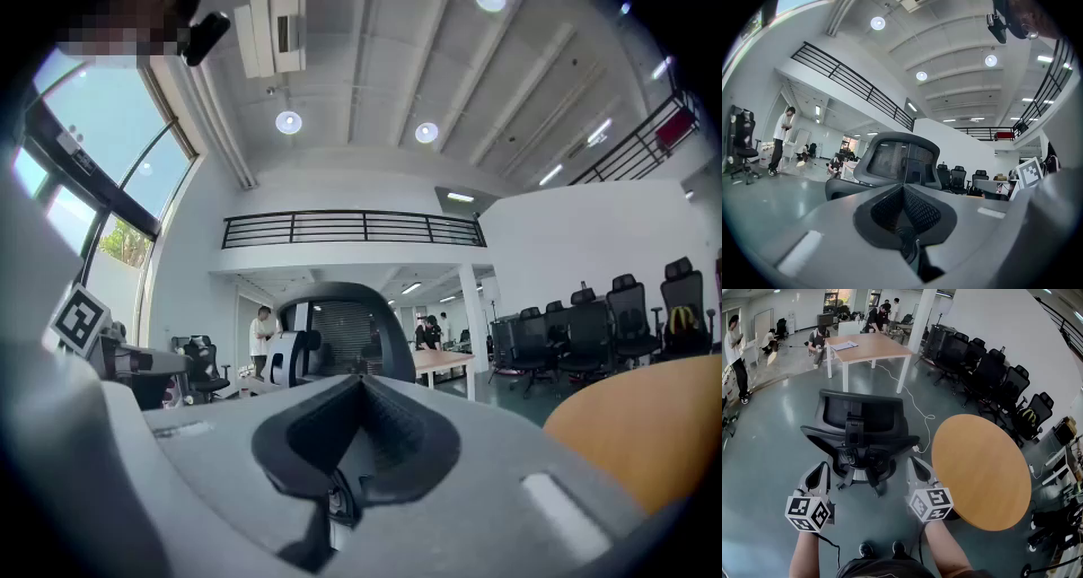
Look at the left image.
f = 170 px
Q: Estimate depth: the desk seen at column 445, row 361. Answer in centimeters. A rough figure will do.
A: That's 141 cm.
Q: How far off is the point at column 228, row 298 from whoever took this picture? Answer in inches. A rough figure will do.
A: Looks like 127 in.
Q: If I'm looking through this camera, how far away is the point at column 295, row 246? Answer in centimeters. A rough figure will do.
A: Its depth is about 290 cm.
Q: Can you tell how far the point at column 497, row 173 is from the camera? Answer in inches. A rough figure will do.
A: Around 182 in.
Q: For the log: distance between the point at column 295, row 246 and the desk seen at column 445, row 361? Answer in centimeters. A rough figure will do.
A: About 286 cm, straight-line.
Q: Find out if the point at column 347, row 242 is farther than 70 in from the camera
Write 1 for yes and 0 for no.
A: 1
